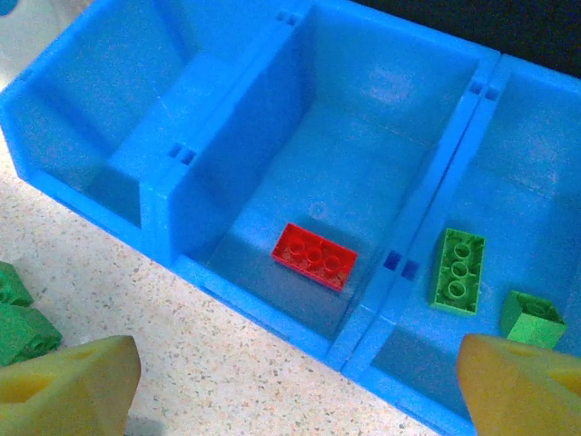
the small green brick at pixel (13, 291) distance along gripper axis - 0.176 m
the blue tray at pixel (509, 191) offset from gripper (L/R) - right by 0.194 m
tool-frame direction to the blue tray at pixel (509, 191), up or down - down
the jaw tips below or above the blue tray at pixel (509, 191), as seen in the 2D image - below
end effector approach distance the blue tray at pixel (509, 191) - 0.229 m
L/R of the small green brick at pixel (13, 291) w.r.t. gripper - left
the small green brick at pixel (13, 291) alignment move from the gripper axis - left by 0.242 m, down by 0.115 m
